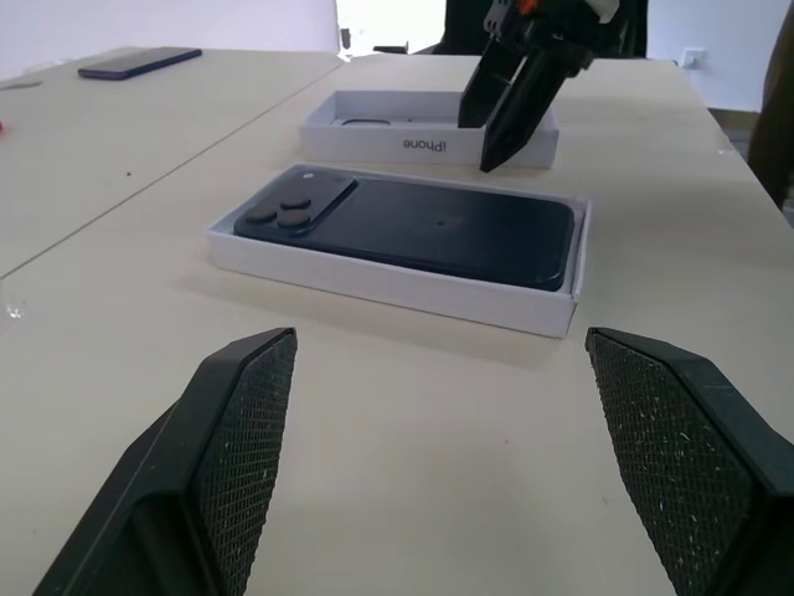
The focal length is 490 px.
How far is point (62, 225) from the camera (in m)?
0.293
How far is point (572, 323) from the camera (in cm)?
21.1
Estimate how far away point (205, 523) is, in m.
0.060
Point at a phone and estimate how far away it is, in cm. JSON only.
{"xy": [125, 67], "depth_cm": 62.6}
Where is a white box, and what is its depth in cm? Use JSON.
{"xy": [534, 311], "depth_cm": 19.4}
